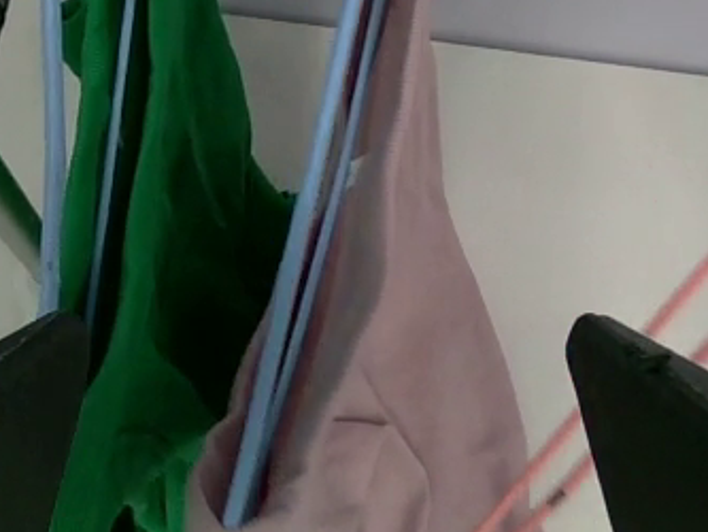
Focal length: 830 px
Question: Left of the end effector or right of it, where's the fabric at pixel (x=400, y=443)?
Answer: right

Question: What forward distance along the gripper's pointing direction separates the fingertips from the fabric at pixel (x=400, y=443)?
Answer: 142 millimetres

